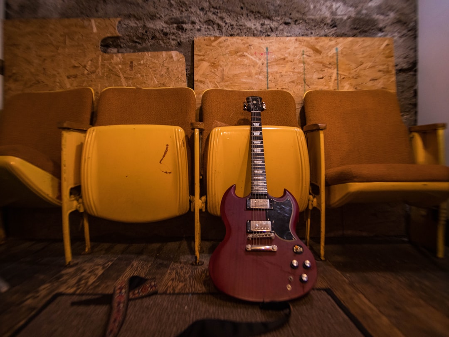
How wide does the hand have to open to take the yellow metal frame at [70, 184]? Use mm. Just about 85 millimeters.
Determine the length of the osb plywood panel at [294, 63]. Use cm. My estimate is 120.4 centimeters.
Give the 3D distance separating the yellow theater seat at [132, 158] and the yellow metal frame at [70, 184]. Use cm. Approximately 30.5 centimeters.
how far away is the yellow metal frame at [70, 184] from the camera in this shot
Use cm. I'd say 108.1 centimeters.
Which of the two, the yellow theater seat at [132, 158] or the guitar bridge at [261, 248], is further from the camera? The farther one is the yellow theater seat.
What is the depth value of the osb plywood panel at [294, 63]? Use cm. That's 146.7 centimeters.
